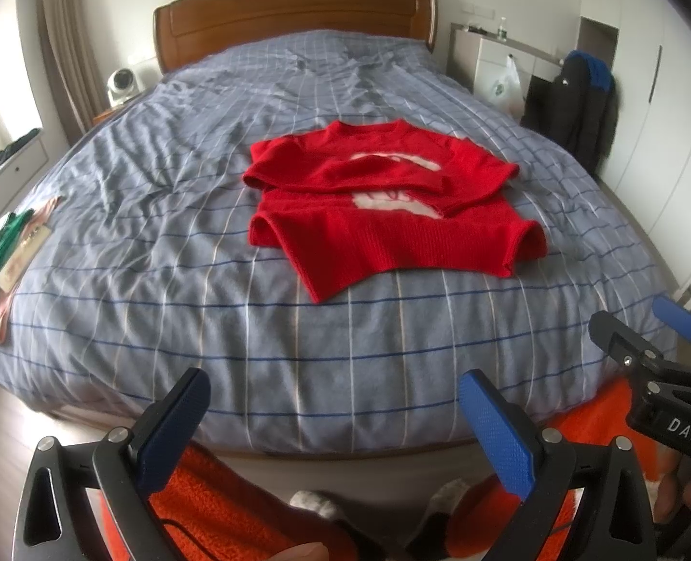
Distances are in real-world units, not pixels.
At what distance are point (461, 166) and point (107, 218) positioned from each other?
1.780 feet

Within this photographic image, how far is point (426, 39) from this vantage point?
129.2 cm

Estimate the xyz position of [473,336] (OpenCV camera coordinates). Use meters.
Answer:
(0.115, 0.049, 0.244)

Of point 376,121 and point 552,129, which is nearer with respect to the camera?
point 376,121

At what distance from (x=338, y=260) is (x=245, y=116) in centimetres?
49.7

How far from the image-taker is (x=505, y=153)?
0.470 meters

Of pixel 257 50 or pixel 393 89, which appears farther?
pixel 257 50

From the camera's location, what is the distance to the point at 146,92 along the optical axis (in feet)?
3.225

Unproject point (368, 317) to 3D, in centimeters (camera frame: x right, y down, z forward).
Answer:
(2.0, 3.2, 24.9)

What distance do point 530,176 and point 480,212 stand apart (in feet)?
0.724

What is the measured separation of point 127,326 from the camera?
0.227 metres

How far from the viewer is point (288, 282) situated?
0.262 meters

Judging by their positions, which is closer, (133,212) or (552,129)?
(133,212)

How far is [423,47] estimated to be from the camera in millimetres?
1191

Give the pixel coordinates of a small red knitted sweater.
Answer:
(384,207)

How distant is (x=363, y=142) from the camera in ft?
1.466

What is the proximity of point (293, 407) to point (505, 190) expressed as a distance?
15.93 inches

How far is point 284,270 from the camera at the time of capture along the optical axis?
269mm
